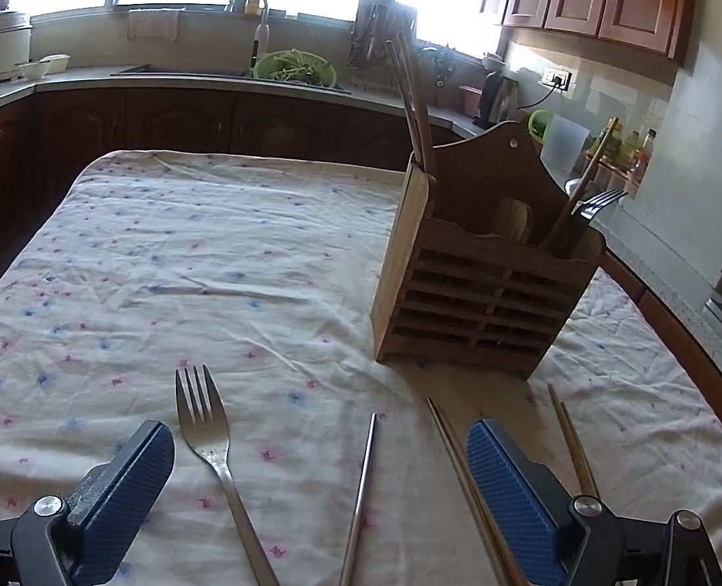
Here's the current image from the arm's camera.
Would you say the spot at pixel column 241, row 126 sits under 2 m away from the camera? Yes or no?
Yes

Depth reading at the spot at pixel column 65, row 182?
Around 1.024 m

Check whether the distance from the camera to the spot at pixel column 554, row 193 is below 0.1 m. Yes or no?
No

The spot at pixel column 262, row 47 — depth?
Around 1.235 m

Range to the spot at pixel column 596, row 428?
Around 0.287 m

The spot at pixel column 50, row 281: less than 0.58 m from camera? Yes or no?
Yes

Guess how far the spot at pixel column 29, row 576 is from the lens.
Around 0.037 m

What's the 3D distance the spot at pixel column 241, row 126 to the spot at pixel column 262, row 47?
Around 0.407 m

